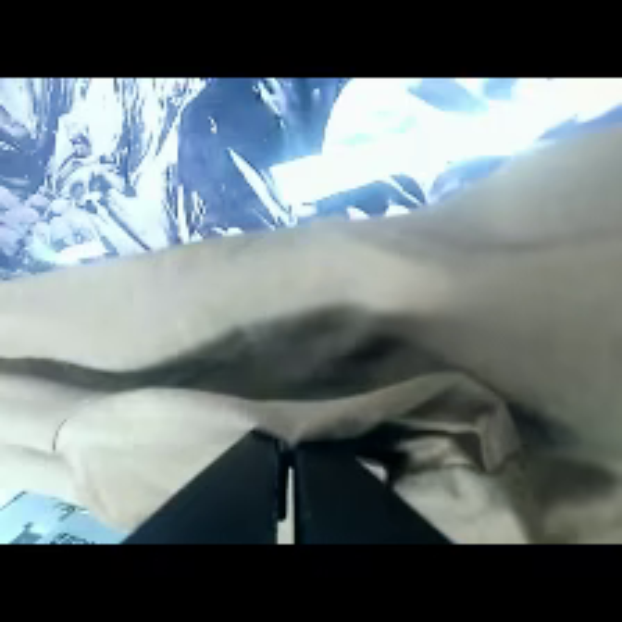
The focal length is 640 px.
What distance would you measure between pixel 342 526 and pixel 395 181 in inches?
4.73

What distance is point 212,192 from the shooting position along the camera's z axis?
0.802 ft

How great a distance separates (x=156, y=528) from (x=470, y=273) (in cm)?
12.3

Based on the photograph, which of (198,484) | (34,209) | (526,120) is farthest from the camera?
(34,209)

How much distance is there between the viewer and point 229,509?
0.360ft

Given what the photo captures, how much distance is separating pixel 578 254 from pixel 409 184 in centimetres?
5.1

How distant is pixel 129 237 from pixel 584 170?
0.643 feet

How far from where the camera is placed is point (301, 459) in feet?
0.448

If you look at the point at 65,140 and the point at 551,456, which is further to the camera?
the point at 65,140

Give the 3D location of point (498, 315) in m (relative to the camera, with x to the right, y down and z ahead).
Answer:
(0.066, -0.009, 0.186)

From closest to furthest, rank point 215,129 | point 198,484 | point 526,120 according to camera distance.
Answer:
point 198,484, point 526,120, point 215,129

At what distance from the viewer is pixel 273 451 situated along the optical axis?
138 mm

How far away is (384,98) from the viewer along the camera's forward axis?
0.180 metres

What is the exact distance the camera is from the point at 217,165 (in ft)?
0.770

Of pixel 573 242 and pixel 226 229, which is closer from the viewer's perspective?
pixel 573 242

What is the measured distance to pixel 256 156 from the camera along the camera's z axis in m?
0.221

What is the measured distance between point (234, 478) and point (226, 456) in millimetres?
12

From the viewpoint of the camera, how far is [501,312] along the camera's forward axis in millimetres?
185

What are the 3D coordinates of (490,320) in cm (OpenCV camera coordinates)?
(6.4, -0.7, 18.7)

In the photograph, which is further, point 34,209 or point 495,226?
point 34,209

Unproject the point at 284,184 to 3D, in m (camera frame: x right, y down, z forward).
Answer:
(0.005, -0.056, 0.220)

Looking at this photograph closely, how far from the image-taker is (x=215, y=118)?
0.224m

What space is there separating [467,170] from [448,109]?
1.7 centimetres
